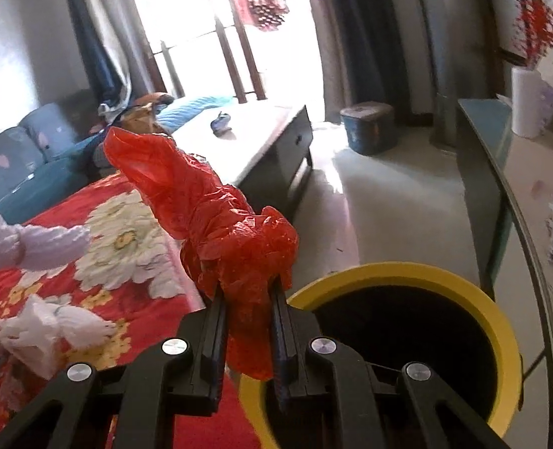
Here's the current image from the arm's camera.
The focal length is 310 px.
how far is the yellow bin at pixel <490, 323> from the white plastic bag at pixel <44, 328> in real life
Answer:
About 434 mm.
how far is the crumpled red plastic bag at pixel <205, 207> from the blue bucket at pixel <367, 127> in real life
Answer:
About 1703 mm.
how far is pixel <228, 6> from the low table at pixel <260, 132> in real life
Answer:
About 1693 mm.
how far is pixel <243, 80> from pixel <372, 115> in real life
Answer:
About 1293 mm.
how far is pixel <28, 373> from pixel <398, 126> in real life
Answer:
About 2145 mm.
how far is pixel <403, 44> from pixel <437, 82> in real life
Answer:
About 354 mm.
